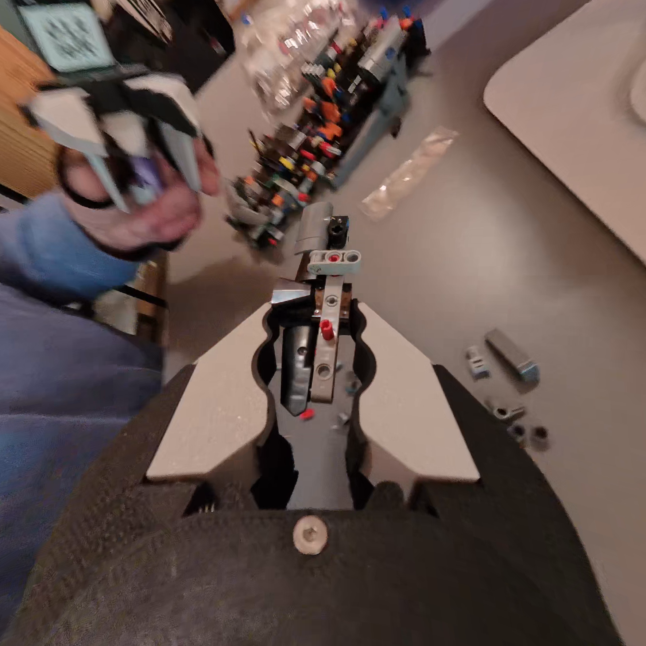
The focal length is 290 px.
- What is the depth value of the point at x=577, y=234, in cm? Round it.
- Roughly 17 centimeters.
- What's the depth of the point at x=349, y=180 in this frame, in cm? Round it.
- Roughly 28 centimeters.
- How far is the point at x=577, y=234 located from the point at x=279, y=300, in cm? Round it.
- Roughly 18 centimeters.
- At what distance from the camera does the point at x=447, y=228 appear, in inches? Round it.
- Roughly 9 inches.
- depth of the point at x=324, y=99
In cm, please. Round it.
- Roughly 29 centimeters.
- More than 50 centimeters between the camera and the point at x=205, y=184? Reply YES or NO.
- NO.
